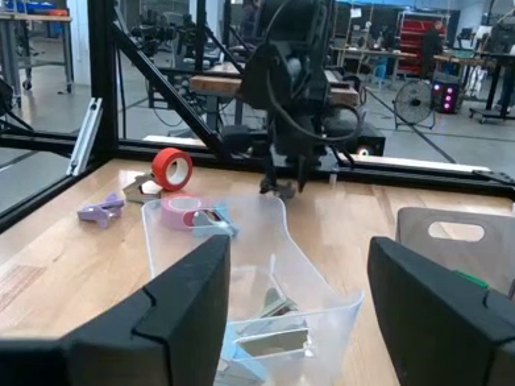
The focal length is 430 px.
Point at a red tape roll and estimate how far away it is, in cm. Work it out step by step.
Position in the image: (174, 162)
Edges: (158, 154), (186, 183)
Size in pixels = sqrt((186 - 158)^2 + (183 - 154)^2) = 40 px
Actual size ≈ 6.4 cm
Depth = focal length * actual size / size in pixels = 430 * 6.4 / 40 = 68.8 cm
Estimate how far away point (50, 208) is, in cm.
56.7
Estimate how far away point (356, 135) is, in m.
0.566
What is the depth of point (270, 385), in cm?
29.1
